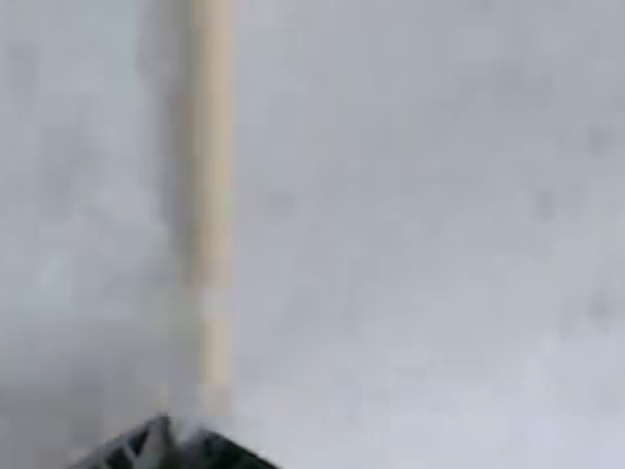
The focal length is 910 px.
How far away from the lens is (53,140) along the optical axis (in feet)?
0.417

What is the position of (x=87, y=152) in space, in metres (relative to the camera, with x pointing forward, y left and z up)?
(0.128, 0.032, 0.012)

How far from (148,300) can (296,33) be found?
0.146 ft

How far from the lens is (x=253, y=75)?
126 millimetres

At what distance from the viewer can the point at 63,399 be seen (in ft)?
0.462

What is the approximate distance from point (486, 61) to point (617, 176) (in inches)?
1.00

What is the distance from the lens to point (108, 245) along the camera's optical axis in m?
0.133

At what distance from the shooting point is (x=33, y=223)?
0.430ft

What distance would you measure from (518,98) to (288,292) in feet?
0.138

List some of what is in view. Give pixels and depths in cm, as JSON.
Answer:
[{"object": "chopstick", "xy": [215, 45], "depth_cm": 12.4}]

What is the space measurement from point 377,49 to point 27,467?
86 mm

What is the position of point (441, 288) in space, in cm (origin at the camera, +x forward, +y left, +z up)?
(13.7, -1.9, -0.8)

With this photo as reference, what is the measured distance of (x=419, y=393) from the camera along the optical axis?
0.143m

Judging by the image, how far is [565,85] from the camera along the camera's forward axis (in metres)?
0.128

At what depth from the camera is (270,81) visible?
0.126 m
